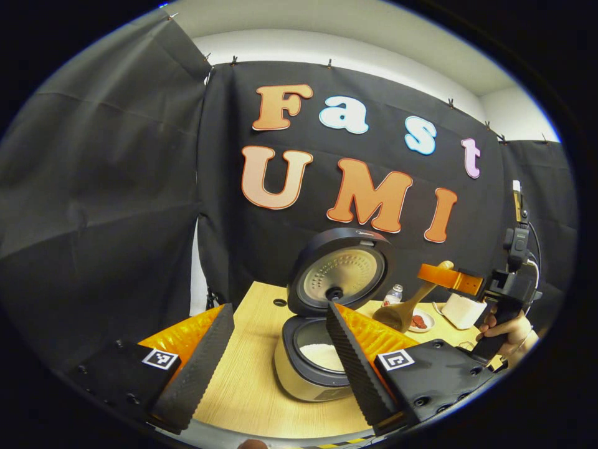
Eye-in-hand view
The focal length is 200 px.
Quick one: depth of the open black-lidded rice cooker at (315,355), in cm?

40.7 centimetres.

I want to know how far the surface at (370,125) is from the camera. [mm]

802 millimetres.

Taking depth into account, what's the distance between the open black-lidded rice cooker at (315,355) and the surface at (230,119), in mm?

1164 millimetres.

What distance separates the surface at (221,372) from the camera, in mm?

333 millimetres.

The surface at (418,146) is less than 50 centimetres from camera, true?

No.

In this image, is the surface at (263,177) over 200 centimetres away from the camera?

No.

